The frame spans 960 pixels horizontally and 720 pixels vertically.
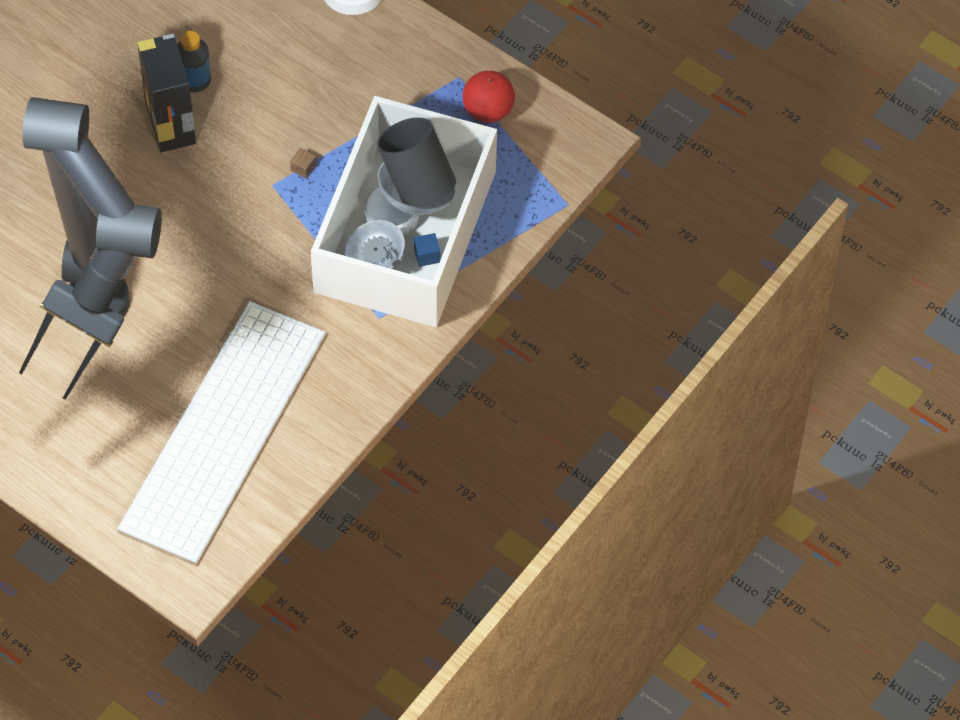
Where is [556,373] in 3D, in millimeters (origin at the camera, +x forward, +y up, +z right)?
(6121, -24, 139)

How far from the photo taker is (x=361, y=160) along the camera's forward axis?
17.230 feet

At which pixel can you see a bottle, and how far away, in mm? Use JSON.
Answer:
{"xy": [195, 61], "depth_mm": 5334}

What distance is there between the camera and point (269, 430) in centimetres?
508.3

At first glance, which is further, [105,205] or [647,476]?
[647,476]

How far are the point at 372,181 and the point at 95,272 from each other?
700mm

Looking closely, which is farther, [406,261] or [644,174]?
[644,174]

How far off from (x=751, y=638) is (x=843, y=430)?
0.450m

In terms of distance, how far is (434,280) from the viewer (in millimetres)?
5090

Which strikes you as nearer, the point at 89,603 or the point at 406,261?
the point at 406,261

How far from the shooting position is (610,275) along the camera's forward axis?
6226 mm

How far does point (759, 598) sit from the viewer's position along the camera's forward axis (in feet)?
19.356

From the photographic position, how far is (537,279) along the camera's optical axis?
6220 mm

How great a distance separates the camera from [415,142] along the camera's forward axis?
5.211 m

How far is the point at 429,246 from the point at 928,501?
4.093ft

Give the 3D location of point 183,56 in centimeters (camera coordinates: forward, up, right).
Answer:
(533.2, 47.9, -46.8)

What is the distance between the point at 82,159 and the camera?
4679 millimetres

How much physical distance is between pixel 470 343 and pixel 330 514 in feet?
1.408
